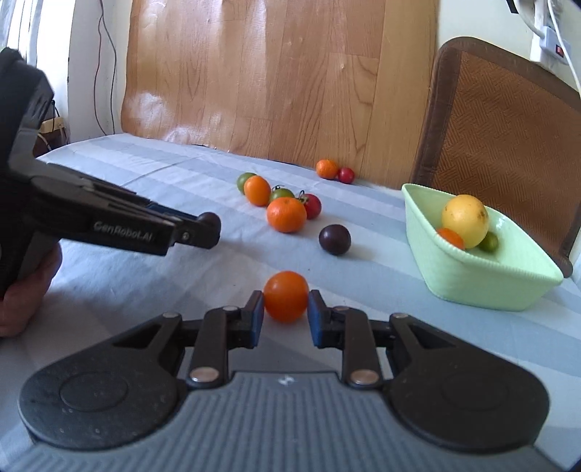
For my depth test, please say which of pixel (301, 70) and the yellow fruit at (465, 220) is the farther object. Pixel (301, 70)
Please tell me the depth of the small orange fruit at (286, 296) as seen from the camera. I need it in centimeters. Roughly 13.9 cm
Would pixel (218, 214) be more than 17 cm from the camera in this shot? Yes
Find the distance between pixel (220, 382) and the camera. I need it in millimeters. Roughly 54 mm
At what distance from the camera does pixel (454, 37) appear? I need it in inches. Roughly 11.2 in
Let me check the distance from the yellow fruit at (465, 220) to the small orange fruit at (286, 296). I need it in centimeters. Roughly 23.4 cm
